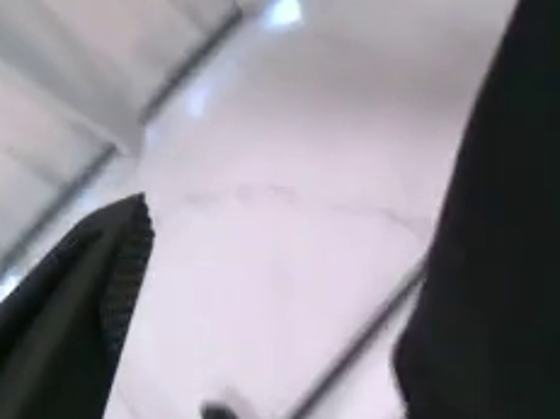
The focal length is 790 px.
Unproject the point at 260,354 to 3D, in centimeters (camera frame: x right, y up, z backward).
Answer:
(-2.5, -23.3, -126.5)

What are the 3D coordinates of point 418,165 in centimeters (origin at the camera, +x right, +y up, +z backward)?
(23.1, 7.0, -128.4)

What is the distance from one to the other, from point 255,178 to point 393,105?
0.280m

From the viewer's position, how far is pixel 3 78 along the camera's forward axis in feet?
4.776

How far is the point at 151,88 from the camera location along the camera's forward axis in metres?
1.622

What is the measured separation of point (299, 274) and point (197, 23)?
23.97 inches

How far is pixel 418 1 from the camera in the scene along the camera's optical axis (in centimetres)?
144.8

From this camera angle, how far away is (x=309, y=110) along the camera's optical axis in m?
1.457

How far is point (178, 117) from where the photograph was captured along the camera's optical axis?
1.610 meters

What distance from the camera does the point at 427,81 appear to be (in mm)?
1354

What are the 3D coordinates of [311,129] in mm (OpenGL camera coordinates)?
(64, 142, -1432)

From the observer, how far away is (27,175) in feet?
5.206

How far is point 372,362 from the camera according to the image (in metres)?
1.153

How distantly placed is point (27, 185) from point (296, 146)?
541mm

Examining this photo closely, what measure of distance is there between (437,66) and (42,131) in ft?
2.467

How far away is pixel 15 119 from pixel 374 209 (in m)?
0.697

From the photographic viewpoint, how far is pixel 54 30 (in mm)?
1479
